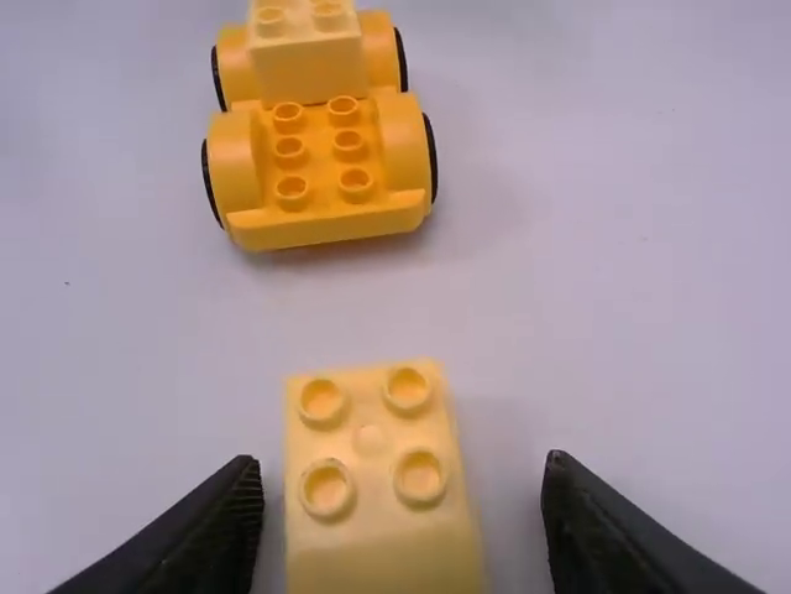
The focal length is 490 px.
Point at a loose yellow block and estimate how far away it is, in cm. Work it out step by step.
Position in the image: (371, 494)
Opposite edges: (284, 476), (464, 476)
Span in the image = 464 - 284 = 180 px
Physical span ≈ 3.1 cm
Distance from the camera = focal length · physical span / span in the image = 490 · 3.1 / 180 = 8.4 cm
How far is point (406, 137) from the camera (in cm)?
12.2
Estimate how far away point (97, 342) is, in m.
0.125
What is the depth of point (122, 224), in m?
0.148
